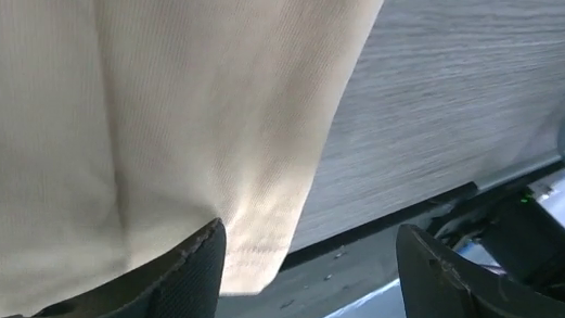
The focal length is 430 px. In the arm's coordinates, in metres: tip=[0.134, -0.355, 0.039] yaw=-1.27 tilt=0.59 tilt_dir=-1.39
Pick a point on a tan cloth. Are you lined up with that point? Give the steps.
Tan cloth: pixel (166, 56)
Going straight down, the gripper lands at: (281, 185)
Error right in the image: about -0.024 m
Error up in the image: about 0.070 m
Image right, in the arm's axes = (cos(yaw), sin(yaw)) = (cos(-1.27), sin(-1.27)) = (0.296, -0.955)
Image up, in the arm's axes = (-sin(yaw), cos(yaw)) = (0.955, 0.296)
Move = error right * image right + error up * image up = -0.024 * (0.296, -0.955) + 0.070 * (0.955, 0.296) = (0.060, 0.044) m
Target = tip + move = (0.134, -0.355) + (0.060, 0.044) = (0.194, -0.311) m
Distance to move = sqrt(0.060^2 + 0.044^2) = 0.074 m
Lined up (within 0.02 m)? 0.074 >= 0.02, so no
